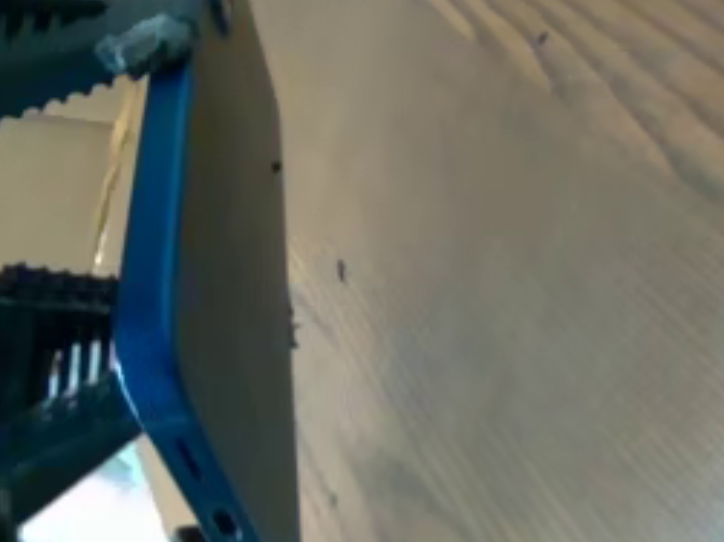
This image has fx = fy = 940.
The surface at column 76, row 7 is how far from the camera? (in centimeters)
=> 16.3 cm
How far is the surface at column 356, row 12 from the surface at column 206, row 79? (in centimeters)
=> 36.2 cm
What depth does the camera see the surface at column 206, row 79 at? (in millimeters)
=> 168 mm
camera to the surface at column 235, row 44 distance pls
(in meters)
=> 0.198 m
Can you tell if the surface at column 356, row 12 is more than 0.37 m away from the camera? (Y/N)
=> Y
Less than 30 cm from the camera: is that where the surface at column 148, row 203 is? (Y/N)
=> Y
